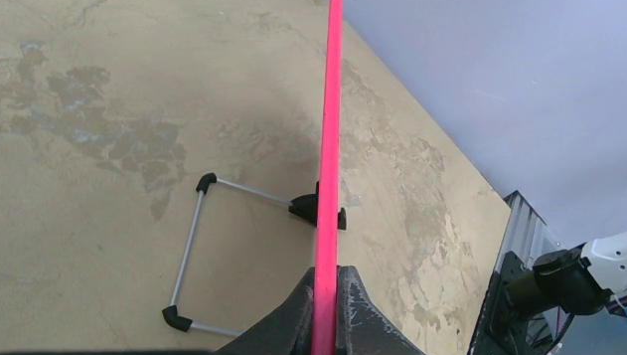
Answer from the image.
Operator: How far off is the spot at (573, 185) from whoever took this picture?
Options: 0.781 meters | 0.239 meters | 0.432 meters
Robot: 0.781 meters
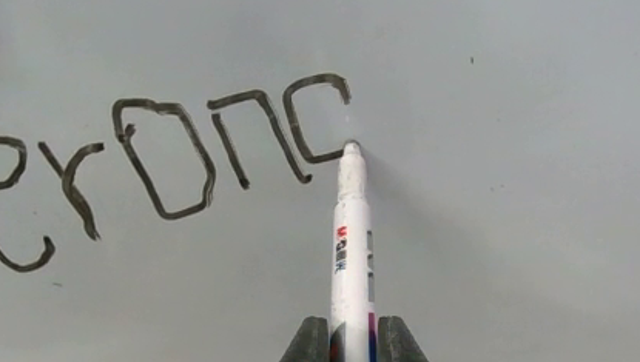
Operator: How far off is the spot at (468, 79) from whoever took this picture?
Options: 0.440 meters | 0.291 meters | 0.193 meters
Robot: 0.193 meters
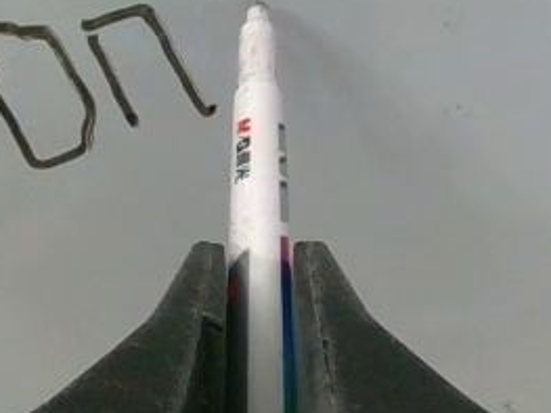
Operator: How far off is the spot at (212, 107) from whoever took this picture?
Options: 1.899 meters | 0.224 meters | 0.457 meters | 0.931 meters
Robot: 0.224 meters
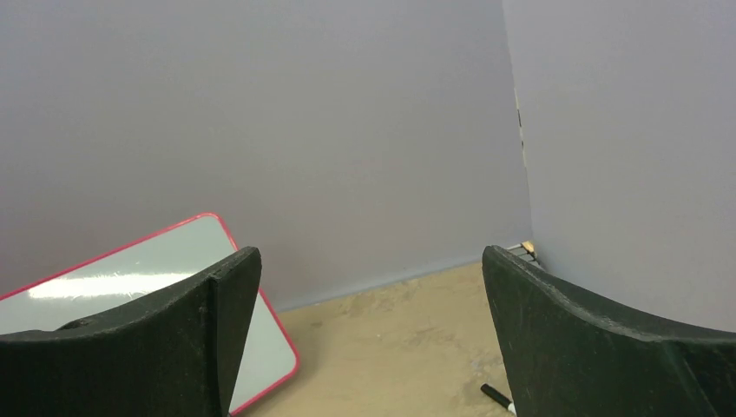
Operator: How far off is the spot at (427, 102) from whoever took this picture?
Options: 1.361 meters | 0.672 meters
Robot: 0.672 meters
